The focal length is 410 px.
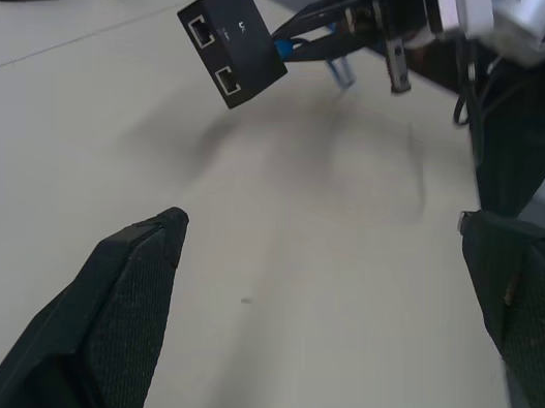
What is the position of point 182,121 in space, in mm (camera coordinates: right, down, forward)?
(-68, -62, 309)

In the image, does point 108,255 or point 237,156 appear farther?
point 237,156

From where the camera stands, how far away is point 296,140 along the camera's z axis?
344 millimetres

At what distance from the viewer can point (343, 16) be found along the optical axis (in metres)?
0.26

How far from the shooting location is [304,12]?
261 millimetres

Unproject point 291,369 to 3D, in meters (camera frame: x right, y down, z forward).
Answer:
(0.009, 0.079, 0.197)

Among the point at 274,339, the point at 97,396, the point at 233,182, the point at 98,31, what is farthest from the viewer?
the point at 98,31

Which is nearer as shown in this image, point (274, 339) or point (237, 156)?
point (274, 339)

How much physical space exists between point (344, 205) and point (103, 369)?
259 mm

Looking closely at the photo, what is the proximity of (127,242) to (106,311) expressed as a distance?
1.6cm

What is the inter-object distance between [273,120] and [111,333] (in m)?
0.30

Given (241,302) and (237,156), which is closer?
(241,302)

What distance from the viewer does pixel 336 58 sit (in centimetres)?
27.5

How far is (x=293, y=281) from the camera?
237 mm

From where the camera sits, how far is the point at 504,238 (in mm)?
79

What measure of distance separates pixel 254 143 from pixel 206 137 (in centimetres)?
3.9

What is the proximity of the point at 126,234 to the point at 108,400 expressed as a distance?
2.9 cm

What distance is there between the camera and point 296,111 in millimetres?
378

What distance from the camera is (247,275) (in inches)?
9.01

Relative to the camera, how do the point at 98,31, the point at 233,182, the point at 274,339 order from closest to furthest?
the point at 274,339 → the point at 233,182 → the point at 98,31

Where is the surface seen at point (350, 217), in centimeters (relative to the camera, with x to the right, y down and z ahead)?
(5.7, 1.0, 29.9)

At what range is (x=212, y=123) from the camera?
1.051 feet

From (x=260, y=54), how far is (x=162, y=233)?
0.595 ft
